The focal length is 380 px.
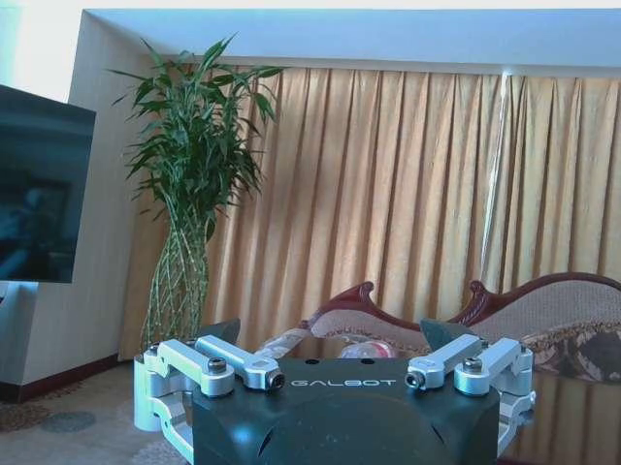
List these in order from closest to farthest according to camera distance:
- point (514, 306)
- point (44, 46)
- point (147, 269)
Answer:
point (514, 306)
point (44, 46)
point (147, 269)

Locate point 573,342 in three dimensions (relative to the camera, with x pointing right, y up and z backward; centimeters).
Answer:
(111.7, -44.7, -161.0)

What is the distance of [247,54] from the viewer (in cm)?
256.2

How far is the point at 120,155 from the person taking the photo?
2.628 metres

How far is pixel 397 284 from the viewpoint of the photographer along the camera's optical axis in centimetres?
250.6

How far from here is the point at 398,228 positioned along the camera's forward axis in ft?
8.341

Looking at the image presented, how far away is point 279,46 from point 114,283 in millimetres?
1974

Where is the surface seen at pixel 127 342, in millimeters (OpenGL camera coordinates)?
(-1368, -778, -2807)

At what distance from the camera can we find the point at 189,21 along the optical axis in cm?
219.7

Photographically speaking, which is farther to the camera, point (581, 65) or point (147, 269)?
point (147, 269)

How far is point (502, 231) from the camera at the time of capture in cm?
244.4

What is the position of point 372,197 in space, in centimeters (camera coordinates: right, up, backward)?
(41.4, 28.1, -263.1)

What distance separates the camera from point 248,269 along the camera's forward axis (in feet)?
8.787

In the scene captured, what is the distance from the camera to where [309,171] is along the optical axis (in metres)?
2.680

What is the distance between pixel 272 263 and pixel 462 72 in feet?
5.989

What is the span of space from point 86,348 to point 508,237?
9.365ft

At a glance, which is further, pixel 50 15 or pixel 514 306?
pixel 50 15

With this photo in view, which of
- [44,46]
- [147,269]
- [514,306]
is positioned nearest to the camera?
[514,306]

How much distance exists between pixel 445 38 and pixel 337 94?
2.698 feet

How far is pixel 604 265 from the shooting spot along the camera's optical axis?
2347 mm

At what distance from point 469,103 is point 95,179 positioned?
2497mm

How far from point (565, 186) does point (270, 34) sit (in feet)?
6.781
